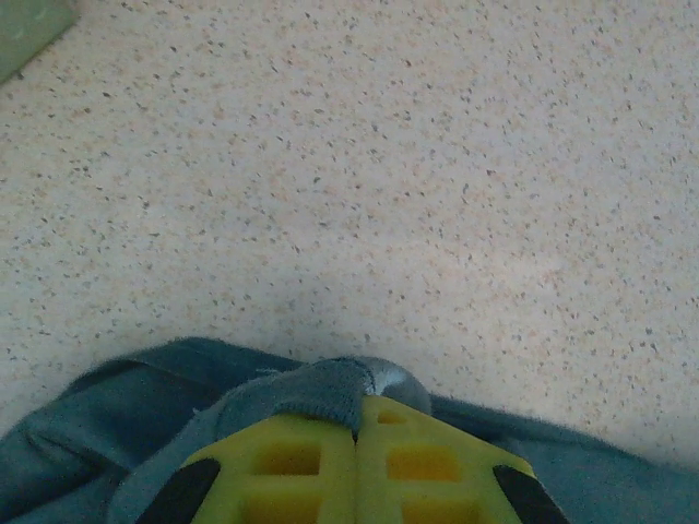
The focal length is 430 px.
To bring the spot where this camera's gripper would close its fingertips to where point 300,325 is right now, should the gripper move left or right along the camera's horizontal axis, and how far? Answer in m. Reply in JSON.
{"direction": "left", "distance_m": 0.027}

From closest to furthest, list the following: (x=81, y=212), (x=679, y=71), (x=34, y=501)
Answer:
(x=34, y=501) < (x=81, y=212) < (x=679, y=71)

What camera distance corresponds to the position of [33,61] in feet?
0.740

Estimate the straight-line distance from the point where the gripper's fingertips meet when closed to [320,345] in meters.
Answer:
0.136

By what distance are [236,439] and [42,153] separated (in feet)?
0.742

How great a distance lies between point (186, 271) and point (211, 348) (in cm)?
4.3

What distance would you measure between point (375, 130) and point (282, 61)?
66 mm

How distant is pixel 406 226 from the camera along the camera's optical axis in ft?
0.788

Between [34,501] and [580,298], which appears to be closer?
[34,501]

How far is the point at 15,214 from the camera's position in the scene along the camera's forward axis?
0.217m

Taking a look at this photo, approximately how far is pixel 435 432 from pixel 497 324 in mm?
182

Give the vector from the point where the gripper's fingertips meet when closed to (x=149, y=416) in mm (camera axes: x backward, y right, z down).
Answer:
(-106, -96, 39)

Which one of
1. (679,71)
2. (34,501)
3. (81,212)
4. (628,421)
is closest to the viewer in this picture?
(34,501)

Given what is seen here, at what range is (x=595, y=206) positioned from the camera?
25.5 centimetres

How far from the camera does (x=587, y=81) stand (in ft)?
0.866

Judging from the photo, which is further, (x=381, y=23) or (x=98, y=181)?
(x=381, y=23)

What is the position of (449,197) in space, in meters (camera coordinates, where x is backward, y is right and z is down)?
(-0.245, 0.058, -0.037)

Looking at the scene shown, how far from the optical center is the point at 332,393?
81 mm

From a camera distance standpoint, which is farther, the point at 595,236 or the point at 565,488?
the point at 595,236

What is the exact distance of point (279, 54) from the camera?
24.3 centimetres

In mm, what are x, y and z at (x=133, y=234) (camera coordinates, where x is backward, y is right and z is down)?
(-223, -114, -14)

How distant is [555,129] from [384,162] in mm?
109

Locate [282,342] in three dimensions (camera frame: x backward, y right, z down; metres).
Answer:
(-0.226, -0.036, 0.043)

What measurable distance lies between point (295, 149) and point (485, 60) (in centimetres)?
12.9

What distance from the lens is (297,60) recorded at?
0.799ft

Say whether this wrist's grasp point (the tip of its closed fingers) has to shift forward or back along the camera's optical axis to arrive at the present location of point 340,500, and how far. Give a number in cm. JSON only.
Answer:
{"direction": "back", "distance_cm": 3.8}

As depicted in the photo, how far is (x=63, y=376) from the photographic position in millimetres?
212
